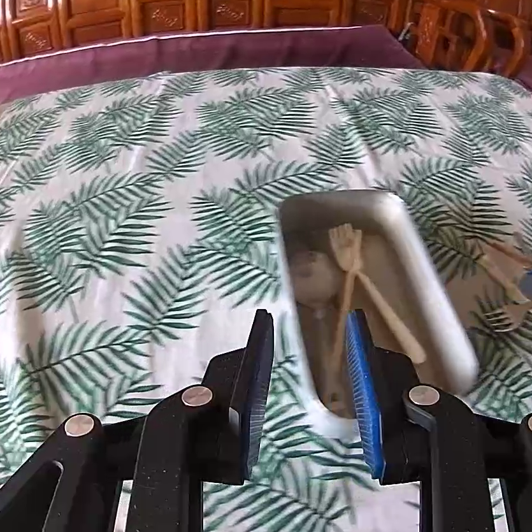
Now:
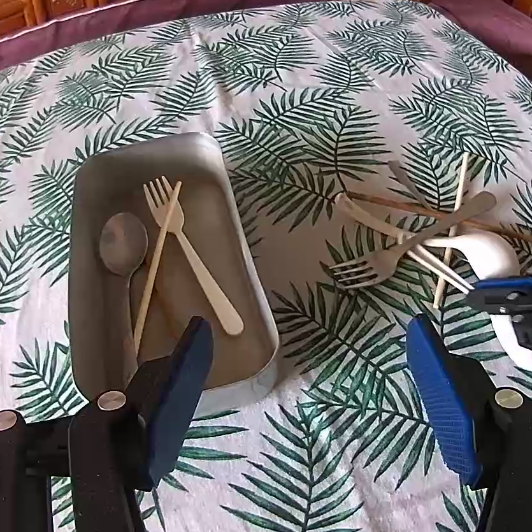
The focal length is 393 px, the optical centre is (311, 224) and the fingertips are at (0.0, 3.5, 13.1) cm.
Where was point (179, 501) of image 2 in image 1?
[370, 500]
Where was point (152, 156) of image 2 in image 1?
[339, 204]
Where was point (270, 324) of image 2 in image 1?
[463, 355]
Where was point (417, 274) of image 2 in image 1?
out of view
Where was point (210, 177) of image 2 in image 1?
[382, 229]
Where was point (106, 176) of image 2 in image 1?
[301, 216]
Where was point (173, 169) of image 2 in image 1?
[355, 218]
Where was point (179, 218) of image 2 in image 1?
[359, 262]
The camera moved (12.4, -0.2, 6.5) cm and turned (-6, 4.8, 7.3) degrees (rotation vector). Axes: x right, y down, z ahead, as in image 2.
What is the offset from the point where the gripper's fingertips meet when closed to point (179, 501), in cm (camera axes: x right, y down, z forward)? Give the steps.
Match in image 1: (370, 500)
Lens distortion: too large to triangulate
Depth by eye ≈ 18.2 cm
Right of the camera ≈ -7.8 cm
Down from the camera ≈ 16.6 cm
Offset = (right, down, depth) - fingertips = (-7.8, 16.6, 18.2) - (0.0, 3.5, 13.1) = (-7.8, 13.1, 5.1) cm
If I closed now, would that point be between the fingertips? no
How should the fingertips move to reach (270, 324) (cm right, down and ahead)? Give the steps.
Match in image 1: (463, 355)
Lens distortion: too large to triangulate
Depth by eye ≈ 21.0 cm
Right of the camera ≈ -2.2 cm
Down from the camera ≈ 5.5 cm
Offset = (right, down, depth) - fingertips = (-2.2, 5.5, 21.0) - (0.0, 3.5, 13.1) = (-2.2, 2.0, 7.9) cm
If I closed now, would that point be between the fingertips? no
